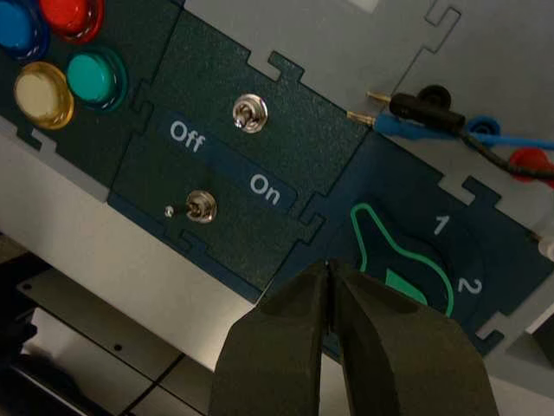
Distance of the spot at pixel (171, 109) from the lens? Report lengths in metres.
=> 0.182 metres
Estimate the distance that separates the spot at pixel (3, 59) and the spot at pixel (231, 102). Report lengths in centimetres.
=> 12.8 centimetres
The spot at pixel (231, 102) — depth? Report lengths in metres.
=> 0.172 metres
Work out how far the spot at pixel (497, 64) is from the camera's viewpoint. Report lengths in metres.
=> 0.135 metres
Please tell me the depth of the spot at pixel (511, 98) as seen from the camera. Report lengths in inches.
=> 5.4 inches
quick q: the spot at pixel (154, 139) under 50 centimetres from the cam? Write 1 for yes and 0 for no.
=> 1
